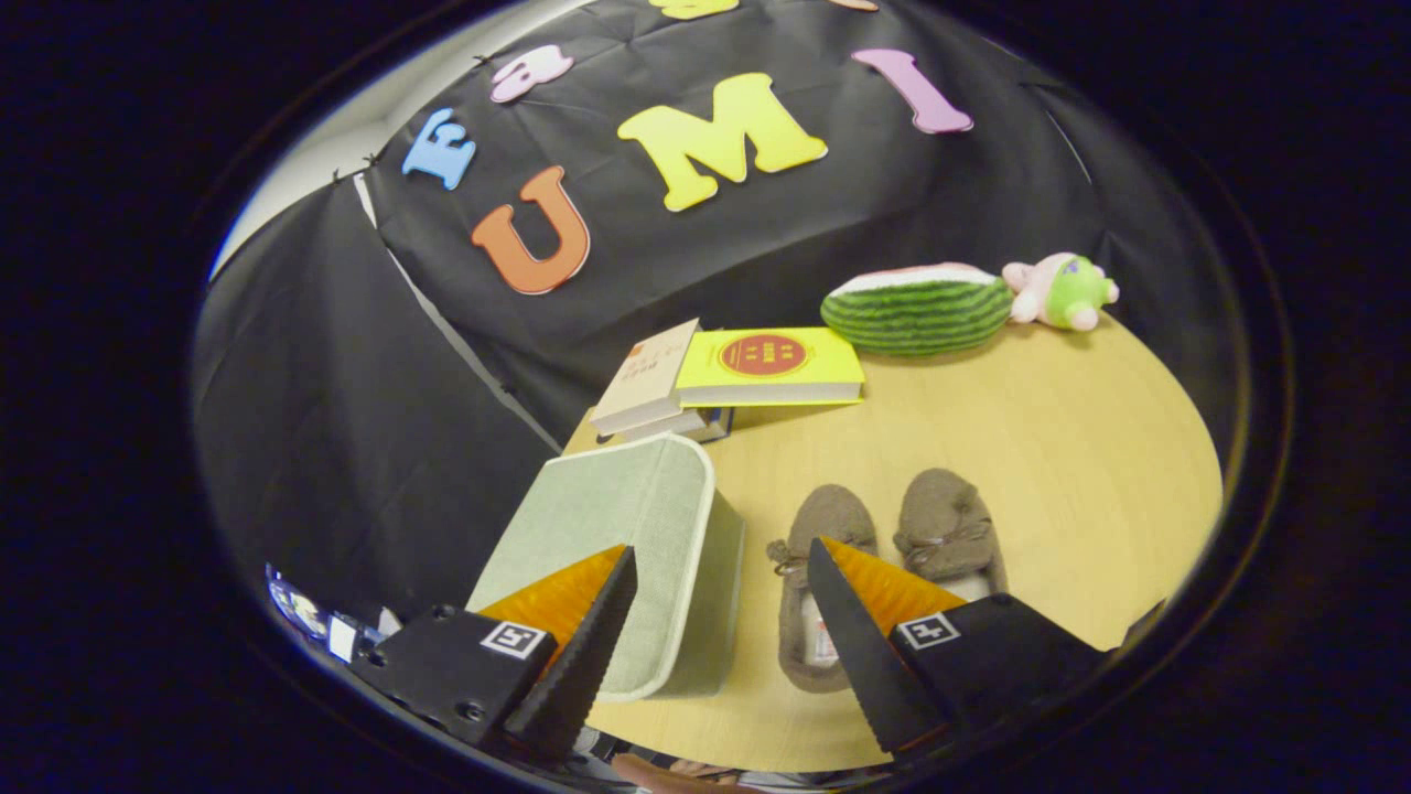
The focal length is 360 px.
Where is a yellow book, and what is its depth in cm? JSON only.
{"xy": [771, 365], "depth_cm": 53.5}
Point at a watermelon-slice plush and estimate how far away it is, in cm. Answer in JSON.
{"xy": [915, 309], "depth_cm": 43.1}
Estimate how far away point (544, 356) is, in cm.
92.5
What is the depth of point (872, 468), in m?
0.402
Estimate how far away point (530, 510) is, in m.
0.355
